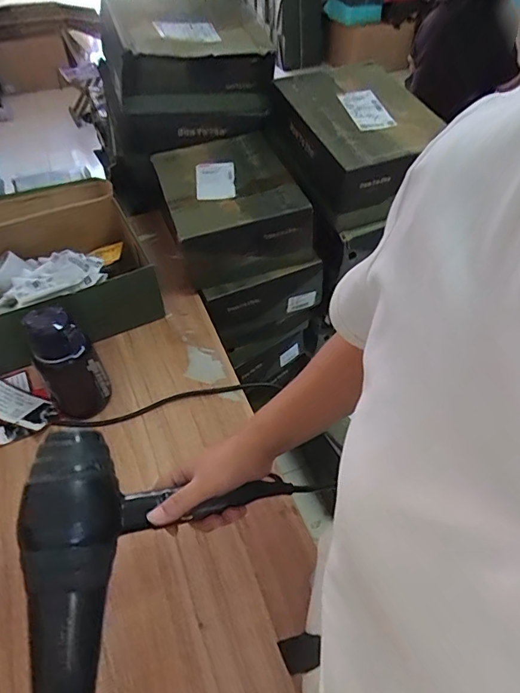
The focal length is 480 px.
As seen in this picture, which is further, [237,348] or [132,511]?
[237,348]

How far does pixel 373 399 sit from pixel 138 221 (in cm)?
95.9

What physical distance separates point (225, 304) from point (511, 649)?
823mm

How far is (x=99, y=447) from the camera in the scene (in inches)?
17.81

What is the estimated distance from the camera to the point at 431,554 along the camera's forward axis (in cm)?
20.7

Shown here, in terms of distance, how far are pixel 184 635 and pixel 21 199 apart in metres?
1.01

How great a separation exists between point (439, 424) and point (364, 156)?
2.359ft

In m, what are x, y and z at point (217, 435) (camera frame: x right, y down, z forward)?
(-0.068, 0.140, 0.751)

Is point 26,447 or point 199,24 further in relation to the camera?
point 199,24

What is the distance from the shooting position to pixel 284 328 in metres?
1.13

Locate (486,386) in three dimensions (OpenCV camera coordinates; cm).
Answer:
(9.5, 1.7, 19.9)

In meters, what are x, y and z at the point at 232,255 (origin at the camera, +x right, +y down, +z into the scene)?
(-0.051, -0.171, 0.899)

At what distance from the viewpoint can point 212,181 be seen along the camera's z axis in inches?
38.50

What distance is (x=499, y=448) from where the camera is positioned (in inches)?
7.48

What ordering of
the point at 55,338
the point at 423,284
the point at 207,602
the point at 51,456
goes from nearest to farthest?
the point at 423,284 → the point at 51,456 → the point at 207,602 → the point at 55,338

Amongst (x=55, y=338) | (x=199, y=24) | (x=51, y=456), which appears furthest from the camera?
(x=199, y=24)

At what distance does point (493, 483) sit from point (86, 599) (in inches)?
14.29

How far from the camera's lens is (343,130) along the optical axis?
0.88 m

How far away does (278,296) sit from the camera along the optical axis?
1007 mm

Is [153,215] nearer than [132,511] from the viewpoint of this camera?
No

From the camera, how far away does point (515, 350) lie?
0.624 feet

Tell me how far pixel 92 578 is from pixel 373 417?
30.5 centimetres

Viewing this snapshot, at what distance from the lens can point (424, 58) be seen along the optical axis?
7.380 ft
